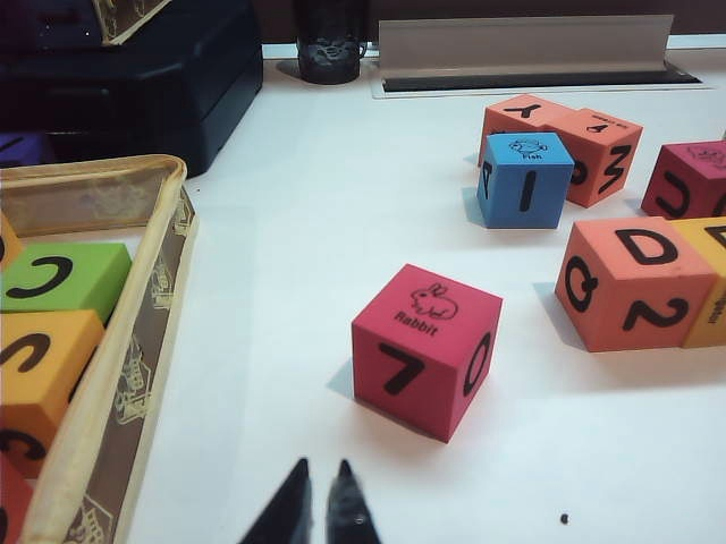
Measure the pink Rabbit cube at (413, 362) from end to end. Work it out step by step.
Physical size: about 7.2 cm
Endpoints: (393, 420), (445, 277)
Apparent size = sqrt((445 - 393)^2 + (420 - 277)^2) = 152 px
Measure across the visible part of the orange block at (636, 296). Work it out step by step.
Physical size: about 7.1 cm
Endpoints: (632, 217), (640, 348)
Apparent size = sqrt((640 - 632)^2 + (348 - 217)^2) = 131 px
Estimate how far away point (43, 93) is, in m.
0.371
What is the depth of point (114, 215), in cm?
36.3
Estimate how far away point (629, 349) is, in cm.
27.6
